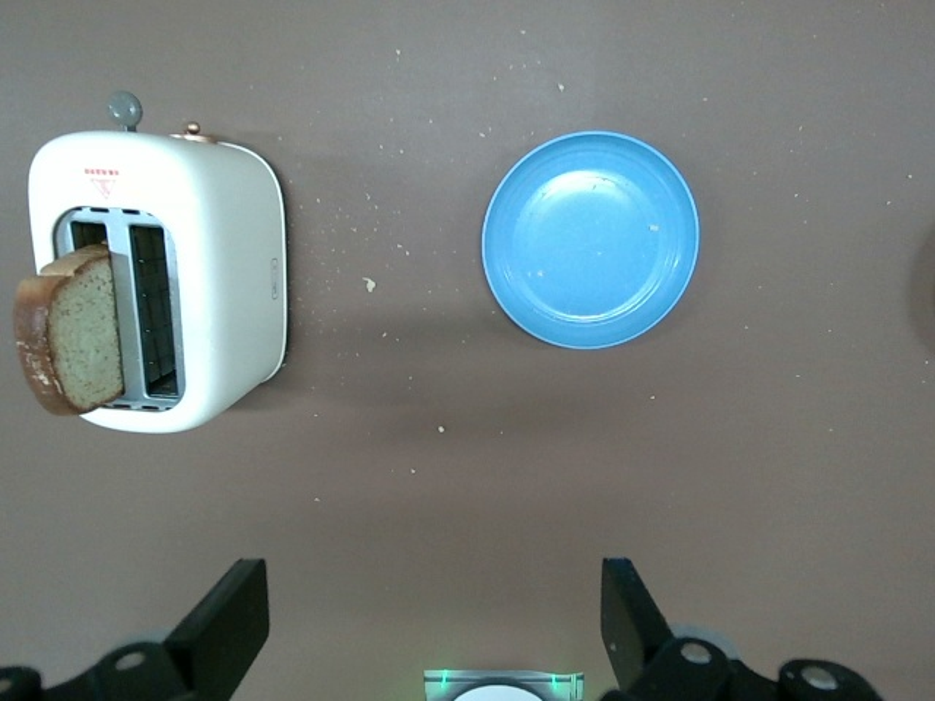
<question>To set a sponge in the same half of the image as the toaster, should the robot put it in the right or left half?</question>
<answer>left</answer>
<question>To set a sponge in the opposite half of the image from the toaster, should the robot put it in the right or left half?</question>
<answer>right</answer>
